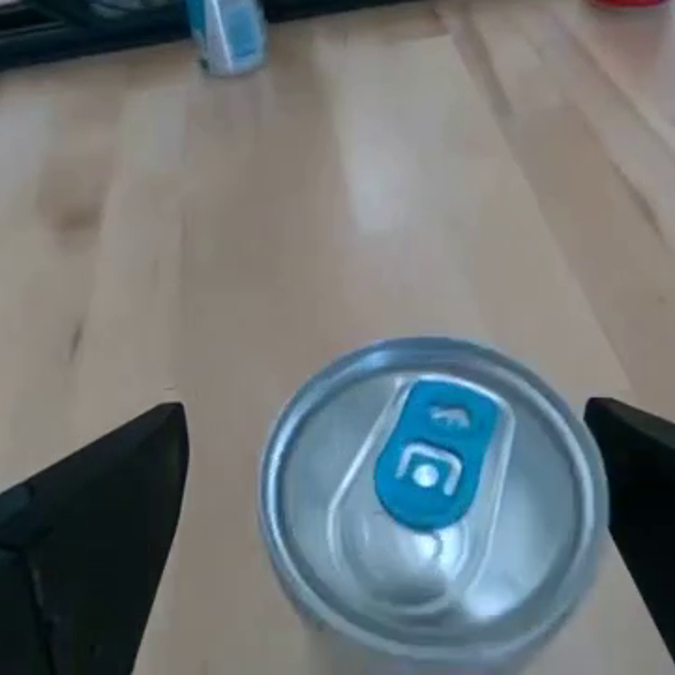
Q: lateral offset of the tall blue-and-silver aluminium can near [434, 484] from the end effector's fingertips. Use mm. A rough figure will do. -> 5 mm right.
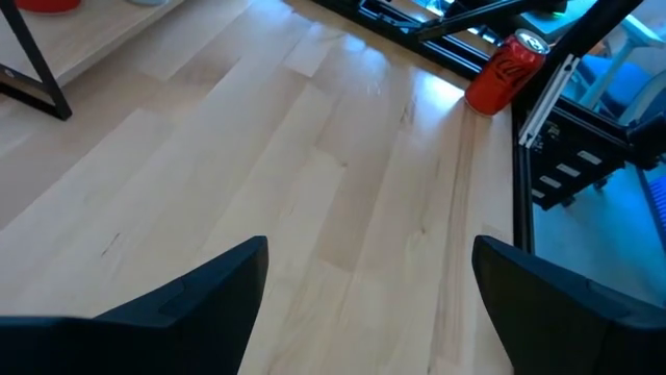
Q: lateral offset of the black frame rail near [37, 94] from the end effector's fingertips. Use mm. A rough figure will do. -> 285 mm left.
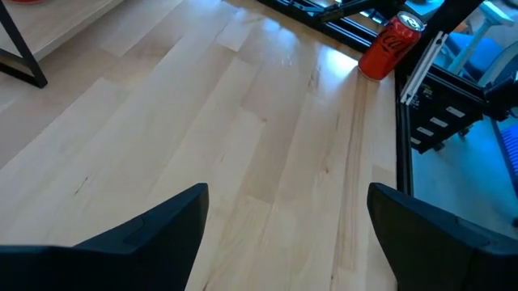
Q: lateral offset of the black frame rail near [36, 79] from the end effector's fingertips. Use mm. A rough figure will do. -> 279 mm left.
